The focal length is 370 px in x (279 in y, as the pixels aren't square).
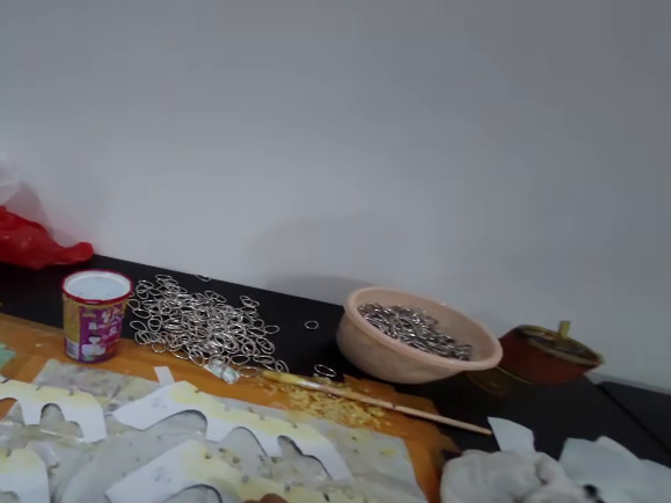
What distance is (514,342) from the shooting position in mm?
600

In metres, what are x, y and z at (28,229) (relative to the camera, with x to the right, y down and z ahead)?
(-0.440, -0.062, 0.445)

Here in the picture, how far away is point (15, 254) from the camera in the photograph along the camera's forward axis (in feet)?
1.358

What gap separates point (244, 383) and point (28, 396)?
0.247m

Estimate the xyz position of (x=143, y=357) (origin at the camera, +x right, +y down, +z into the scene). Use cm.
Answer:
(-21.2, 16.6, 38.3)

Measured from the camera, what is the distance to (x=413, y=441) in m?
0.446

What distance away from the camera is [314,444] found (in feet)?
1.215

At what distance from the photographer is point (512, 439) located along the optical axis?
51.8 cm

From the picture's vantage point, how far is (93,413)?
0.276 metres

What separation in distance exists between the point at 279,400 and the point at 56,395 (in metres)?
0.252

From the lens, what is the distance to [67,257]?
47.3cm

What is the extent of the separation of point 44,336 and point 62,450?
192 millimetres

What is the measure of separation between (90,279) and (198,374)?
0.651ft

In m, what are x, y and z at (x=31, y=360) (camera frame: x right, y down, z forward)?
(-0.315, 0.155, 0.300)

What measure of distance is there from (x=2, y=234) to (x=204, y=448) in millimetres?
464

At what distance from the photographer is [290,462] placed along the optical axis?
13.26 inches

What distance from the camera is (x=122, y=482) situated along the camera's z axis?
0.233 meters
